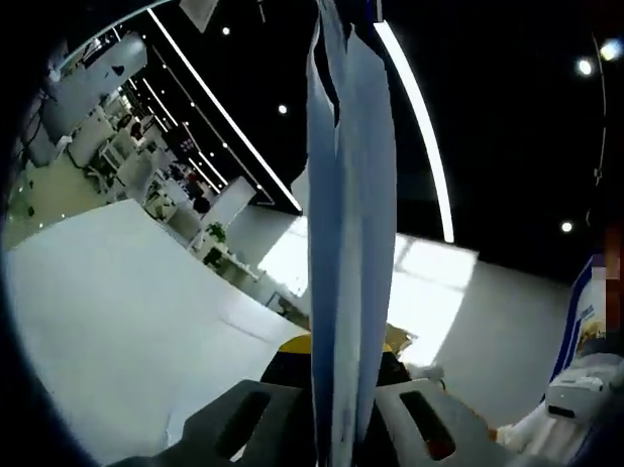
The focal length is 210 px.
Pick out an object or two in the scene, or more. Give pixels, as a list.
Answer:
- papers (349, 252)
- table (119, 322)

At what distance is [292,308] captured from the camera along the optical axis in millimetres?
3116

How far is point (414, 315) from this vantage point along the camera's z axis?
7.742ft

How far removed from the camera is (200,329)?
356 millimetres

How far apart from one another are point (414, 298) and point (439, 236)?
108.9 cm

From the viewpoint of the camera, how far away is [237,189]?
5798 millimetres

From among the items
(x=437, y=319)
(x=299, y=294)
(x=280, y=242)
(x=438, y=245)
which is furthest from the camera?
(x=280, y=242)

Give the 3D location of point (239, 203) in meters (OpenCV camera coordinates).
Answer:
(-2.124, -0.878, 5.956)

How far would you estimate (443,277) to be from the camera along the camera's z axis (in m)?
2.430

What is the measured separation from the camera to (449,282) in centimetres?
231.8

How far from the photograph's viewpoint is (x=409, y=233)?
3.280m

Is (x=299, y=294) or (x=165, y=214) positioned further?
(x=299, y=294)

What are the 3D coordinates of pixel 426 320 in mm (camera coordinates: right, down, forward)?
(1404, 1092, 2214)

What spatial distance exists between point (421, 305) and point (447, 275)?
54.6 centimetres

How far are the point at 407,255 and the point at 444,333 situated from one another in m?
1.378

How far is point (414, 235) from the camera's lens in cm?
319.9

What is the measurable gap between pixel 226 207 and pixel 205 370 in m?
6.012

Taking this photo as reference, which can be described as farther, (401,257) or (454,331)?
(401,257)
